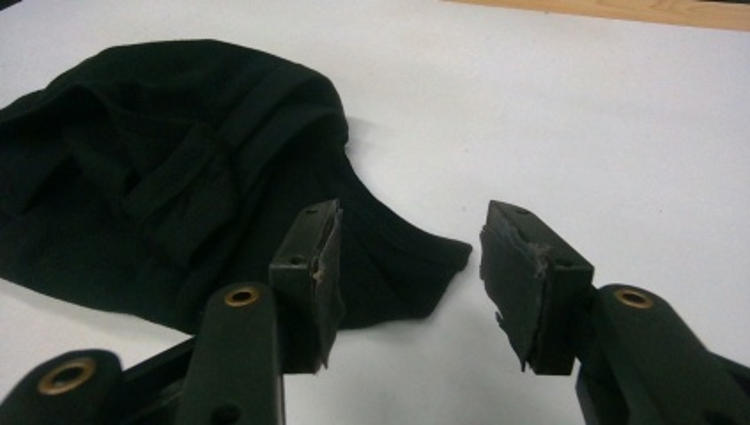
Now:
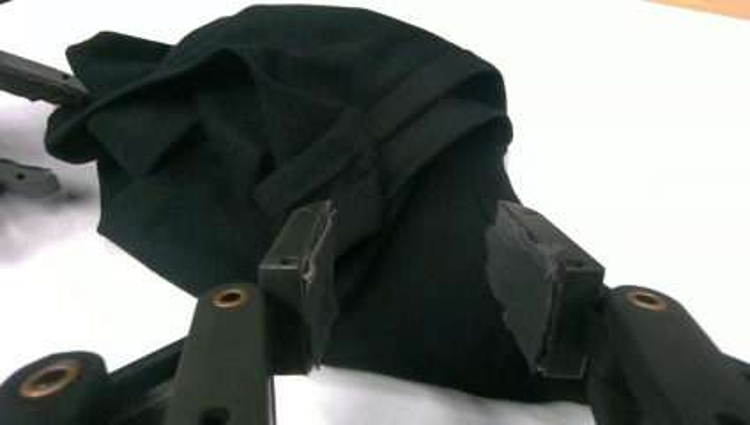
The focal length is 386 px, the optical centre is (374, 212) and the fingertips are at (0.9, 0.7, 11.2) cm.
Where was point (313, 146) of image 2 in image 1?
[169, 158]
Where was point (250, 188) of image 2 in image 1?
[120, 203]
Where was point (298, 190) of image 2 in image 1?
[161, 197]
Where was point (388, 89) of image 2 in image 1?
[234, 104]
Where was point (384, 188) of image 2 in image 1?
[237, 183]
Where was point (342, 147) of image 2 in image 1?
[194, 156]
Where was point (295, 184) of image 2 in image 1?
[158, 192]
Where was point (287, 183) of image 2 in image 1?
[150, 193]
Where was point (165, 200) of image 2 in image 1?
[46, 230]
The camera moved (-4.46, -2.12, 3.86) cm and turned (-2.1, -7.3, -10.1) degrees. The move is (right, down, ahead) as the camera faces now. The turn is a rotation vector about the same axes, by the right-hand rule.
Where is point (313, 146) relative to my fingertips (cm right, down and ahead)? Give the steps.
In image 1: (169, 158)
Lens distortion: small
With the camera's turn undone = (169, 158) rotated by (2.1, 7.3, 10.1) degrees = (240, 118)
Shift in x = 240 − 313 = -73 px
Pixels from centre = 240 − 374 = -134 px
Depth = (focal length × move right − pixels from centre × move ahead) ÷ shift = (386 × (-4.46) − (-134) × 3.86) ÷ (-73) = (-1721.56 − (-517.24)) ÷ (-73) = -1204.32 ÷ (-73) = 16.5 cm
Right of the camera = (x − centre x) × depth ÷ focal length = (313 − 374) × 16.5 ÷ 386 = -2.6 cm
Down from the camera = (y − centre y) × depth ÷ focal length = (146 − 212) × 16.5 ÷ 386 = -2.8 cm
From the fingertips = (right, down, depth) − fingertips = (-2.6, -2.8, 16.5) − (0.9, 0.7, 11.2) = (-3.5, -3.5, 5.3) cm
Between the fingers? no
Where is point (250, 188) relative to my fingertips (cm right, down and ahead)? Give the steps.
In image 1: (120, 203)
Lens distortion: small
With the camera's turn undone = (120, 203) rotated by (2.1, 7.3, 10.1) degrees = (191, 153)
Shift in x = 191 − 250 = -59 px
Pixels from centre = 191 − 374 = -183 px
Depth = (focal length × move right − pixels from centre × move ahead) ÷ shift = (386 × (-4.46) − (-183) × 3.86) ÷ (-59) = (-1721.56 − (-706.38)) ÷ (-59) = -1015.18 ÷ (-59) = 17.2 cm
Right of the camera = (x − centre x) × depth ÷ focal length = (250 − 374) × 17.2 ÷ 386 = -5.5 cm
Down from the camera = (y − centre y) × depth ÷ focal length = (188 − 212) × 17.2 ÷ 386 = -1.1 cm
From the fingertips = (right, down, depth) − fingertips = (-5.5, -1.1, 17.2) − (0.9, 0.7, 11.2) = (-6.4, -1.8, 6.0) cm
Between the fingers? no
